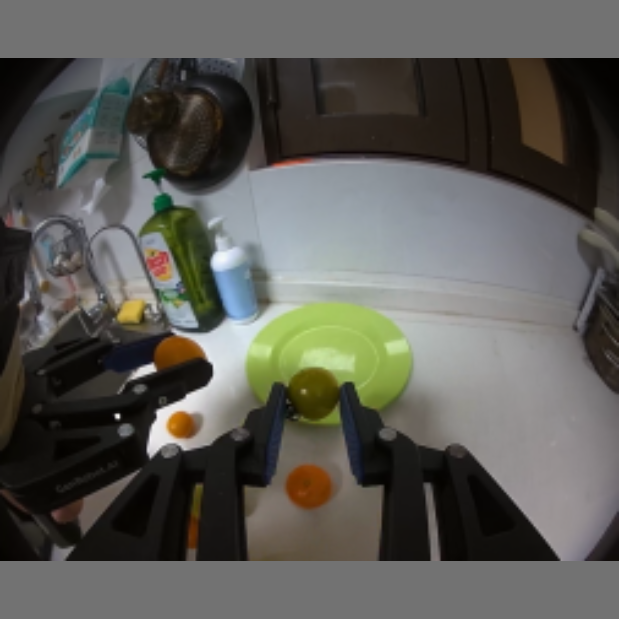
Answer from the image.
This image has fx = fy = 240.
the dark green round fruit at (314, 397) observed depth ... 11.5cm
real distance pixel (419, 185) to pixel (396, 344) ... 24.0cm
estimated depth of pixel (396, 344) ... 31.7cm
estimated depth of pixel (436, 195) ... 28.7cm
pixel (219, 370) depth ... 33.0cm
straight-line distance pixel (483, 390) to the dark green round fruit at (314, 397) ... 27.2cm
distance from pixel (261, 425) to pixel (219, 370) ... 27.5cm
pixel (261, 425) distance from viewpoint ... 8.4cm
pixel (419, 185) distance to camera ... 28.5cm
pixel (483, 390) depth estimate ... 25.2cm
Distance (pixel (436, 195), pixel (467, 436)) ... 33.2cm
